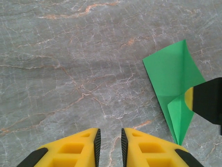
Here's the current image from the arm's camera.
What's the distance between the gripper's fingertips and the paper plane at x=171, y=76?
24.5cm
